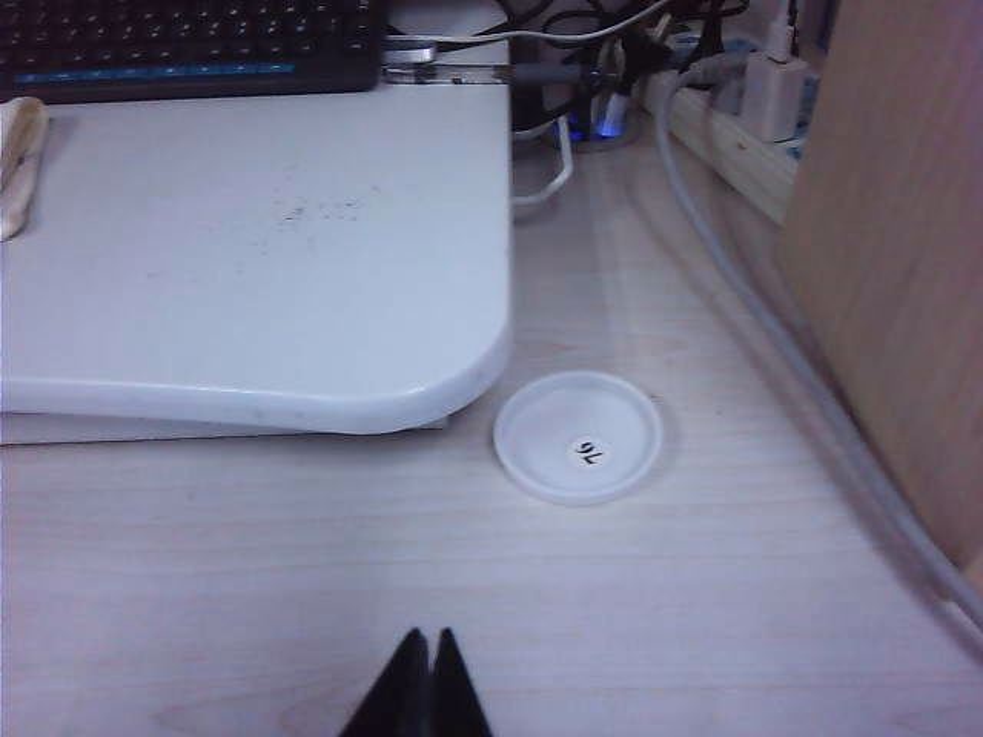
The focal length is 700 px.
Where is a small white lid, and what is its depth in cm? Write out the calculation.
Pixel: (578, 433)
Edge pixels: (507, 401), (647, 471)
Size in the image = sqrt((647 - 507)^2 + (471 - 401)^2) = 157 px
Physical size ≈ 6.7 cm
Depth = focal length * physical size / size in the image = 700 * 6.7 / 157 = 29.9 cm
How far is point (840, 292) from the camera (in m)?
0.300
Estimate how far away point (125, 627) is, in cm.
23.7
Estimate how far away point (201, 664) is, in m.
0.228
